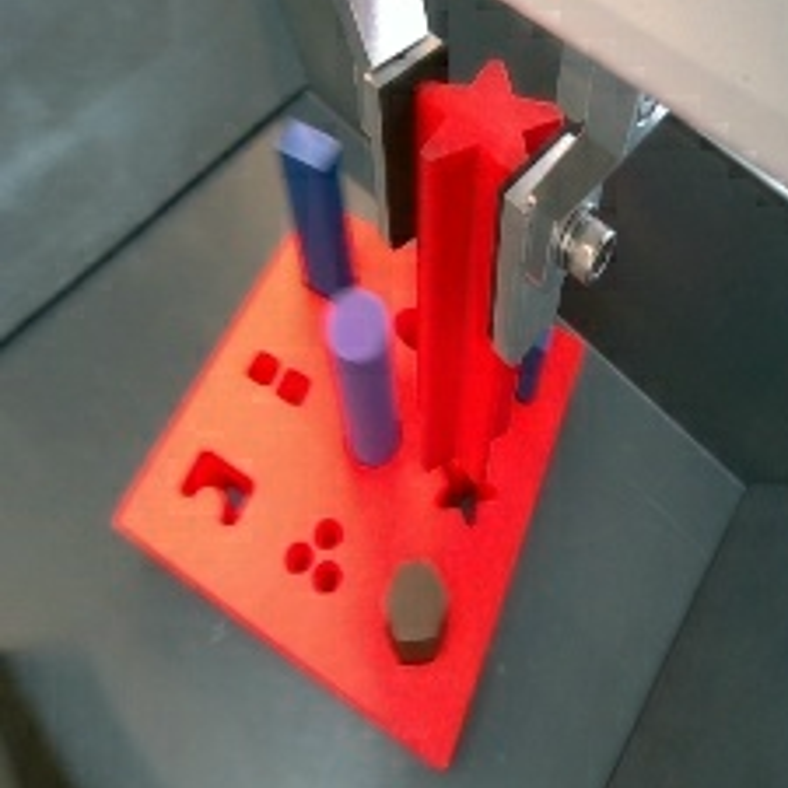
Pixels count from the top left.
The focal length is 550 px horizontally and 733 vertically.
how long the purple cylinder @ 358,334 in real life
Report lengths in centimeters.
9.8 cm.
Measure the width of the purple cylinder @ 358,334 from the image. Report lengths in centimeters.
2.7 cm.
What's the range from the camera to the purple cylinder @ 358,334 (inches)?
10.8 in.
